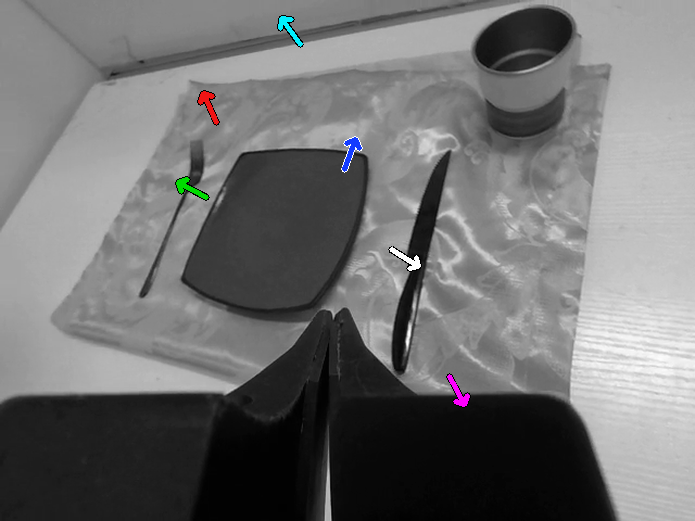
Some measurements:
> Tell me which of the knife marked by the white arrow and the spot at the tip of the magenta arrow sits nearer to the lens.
the spot at the tip of the magenta arrow
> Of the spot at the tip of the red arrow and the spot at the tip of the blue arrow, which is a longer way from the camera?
the spot at the tip of the red arrow
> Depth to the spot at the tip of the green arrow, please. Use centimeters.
~54.7 centimeters
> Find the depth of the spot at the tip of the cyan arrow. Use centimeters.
~62.4 centimeters
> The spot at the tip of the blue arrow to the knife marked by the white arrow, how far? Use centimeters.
~17.2 centimeters
